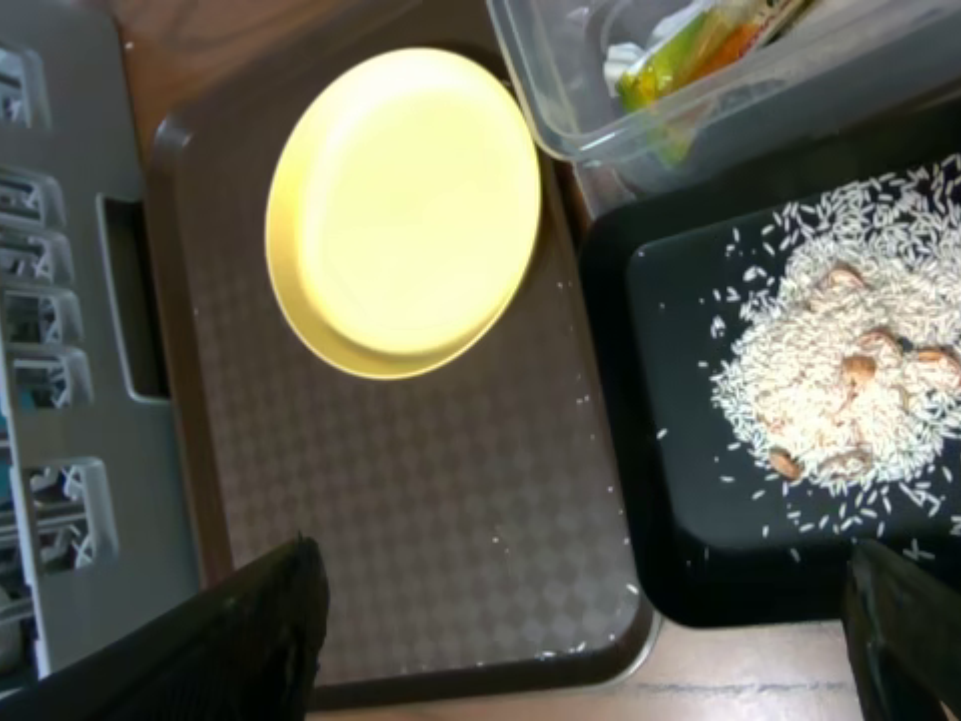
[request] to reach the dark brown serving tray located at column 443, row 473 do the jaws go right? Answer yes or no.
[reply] No
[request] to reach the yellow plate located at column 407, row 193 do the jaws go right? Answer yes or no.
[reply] No
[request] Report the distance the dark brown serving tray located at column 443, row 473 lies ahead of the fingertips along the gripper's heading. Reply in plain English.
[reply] Approximately 232 millimetres.
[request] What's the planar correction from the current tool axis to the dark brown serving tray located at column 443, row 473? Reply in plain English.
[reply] Go 76 millimetres left and 139 millimetres down.
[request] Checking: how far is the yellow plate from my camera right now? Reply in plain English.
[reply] Approximately 377 millimetres.
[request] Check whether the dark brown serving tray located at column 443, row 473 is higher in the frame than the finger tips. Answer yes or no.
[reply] Yes.
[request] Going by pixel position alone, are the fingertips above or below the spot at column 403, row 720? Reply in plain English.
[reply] In the photo, the fingertips are above the spot at column 403, row 720.
